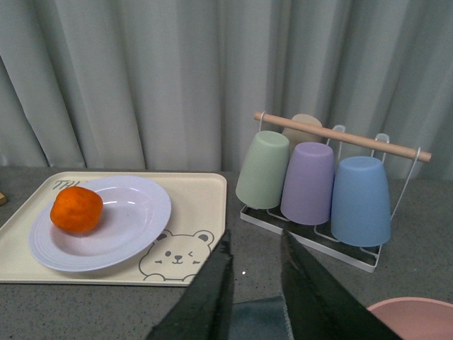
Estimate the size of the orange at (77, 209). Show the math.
Actual size ≈ 7.1 cm
Endpoints: (54, 202), (99, 217)
Size in the image = √((99 - 54)² + (217 - 202)²) = 47 px
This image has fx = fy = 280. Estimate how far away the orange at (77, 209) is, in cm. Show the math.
Distance = focal length × actual size / size in the image = 280 × 7.1 / 47 = 42.3 cm
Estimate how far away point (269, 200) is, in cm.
44.2
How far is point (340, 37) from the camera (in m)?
0.511
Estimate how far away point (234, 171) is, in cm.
66.8
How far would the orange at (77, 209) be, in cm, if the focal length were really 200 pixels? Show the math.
Distance = focal length × actual size / size in the image = 200 × 7.1 / 47 = 30.2 cm
